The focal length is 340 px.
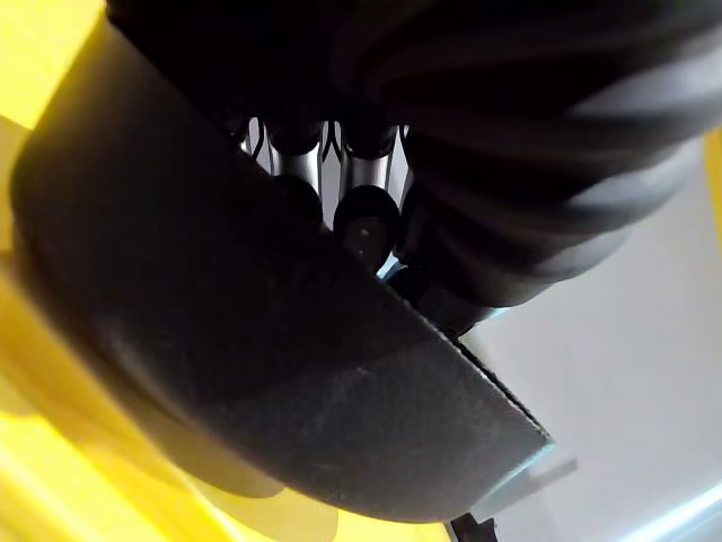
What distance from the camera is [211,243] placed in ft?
0.208

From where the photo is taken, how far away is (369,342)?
67mm

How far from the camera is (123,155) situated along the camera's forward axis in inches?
2.57

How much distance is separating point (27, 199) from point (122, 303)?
3.4cm

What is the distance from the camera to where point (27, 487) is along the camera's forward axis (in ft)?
0.272

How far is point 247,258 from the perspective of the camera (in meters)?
0.063

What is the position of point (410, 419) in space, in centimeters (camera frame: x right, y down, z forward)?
(0.9, 2.9, 7.3)

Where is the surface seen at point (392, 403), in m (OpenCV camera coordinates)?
(0.005, 0.026, 0.071)

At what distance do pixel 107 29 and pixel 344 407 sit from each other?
3.37 inches

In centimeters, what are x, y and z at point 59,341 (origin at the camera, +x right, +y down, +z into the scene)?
(-7.2, 1.4, 7.9)

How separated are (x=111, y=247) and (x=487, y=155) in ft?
0.244

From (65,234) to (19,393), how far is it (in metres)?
0.046

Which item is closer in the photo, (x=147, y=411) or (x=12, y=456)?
(x=147, y=411)

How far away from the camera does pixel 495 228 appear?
0.212 ft

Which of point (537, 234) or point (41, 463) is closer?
point (537, 234)

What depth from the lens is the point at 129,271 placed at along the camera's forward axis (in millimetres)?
67

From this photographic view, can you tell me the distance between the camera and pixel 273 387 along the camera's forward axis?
6.9 centimetres

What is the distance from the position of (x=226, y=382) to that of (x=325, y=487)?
0.033 metres

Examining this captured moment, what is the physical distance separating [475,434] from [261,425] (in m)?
0.047

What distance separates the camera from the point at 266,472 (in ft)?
0.246
